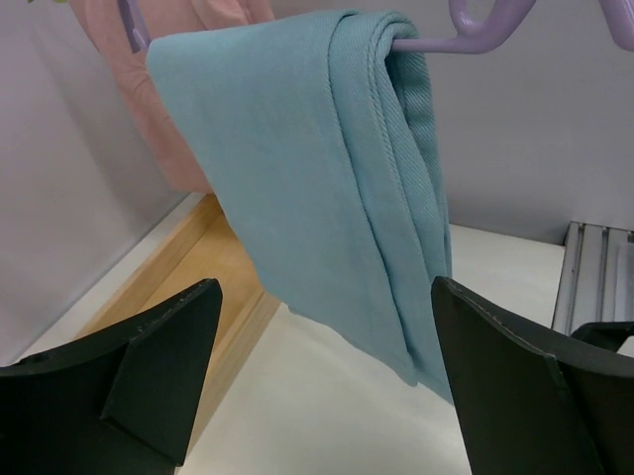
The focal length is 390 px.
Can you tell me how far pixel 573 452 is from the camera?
0.066m

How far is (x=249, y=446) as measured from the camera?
441 millimetres

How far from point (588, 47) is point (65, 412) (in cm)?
53.6

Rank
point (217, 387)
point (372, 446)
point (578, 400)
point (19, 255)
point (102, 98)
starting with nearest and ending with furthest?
point (578, 400), point (372, 446), point (217, 387), point (19, 255), point (102, 98)

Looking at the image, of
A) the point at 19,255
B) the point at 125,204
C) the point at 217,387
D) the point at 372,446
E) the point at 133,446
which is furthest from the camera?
the point at 125,204

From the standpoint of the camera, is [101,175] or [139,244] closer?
[101,175]

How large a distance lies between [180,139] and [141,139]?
234 millimetres

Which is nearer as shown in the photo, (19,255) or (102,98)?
(19,255)

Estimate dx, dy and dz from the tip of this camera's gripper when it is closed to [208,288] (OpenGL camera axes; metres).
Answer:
(-0.041, 0.001, 0.013)

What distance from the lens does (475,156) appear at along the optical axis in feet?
1.881

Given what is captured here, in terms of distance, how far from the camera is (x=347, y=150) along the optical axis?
0.201m

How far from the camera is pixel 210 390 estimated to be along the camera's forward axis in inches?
18.42

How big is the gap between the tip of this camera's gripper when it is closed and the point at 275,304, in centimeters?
42.9

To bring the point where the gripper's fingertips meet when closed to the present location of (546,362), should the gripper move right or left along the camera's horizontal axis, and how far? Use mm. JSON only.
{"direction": "right", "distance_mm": 41}

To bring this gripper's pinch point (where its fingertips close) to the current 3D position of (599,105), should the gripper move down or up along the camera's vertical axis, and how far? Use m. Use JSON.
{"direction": "up", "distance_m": 0.175}

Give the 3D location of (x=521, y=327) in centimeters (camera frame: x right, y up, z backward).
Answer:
(4.8, -2.2, -9.3)

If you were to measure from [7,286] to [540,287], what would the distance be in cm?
79.0

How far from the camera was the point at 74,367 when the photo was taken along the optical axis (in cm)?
6.7

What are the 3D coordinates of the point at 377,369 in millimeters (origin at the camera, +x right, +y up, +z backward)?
(69, -162, -475)

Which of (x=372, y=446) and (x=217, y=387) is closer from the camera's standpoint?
(x=372, y=446)

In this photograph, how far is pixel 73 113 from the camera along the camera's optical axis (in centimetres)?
62.7

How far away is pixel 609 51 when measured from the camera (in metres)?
0.408

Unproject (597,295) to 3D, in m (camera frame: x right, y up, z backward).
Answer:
(0.348, -0.073, -0.484)

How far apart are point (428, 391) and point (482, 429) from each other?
376 mm

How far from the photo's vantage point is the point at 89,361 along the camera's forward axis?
0.071 meters

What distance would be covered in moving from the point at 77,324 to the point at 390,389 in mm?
520

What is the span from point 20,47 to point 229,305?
1.561ft
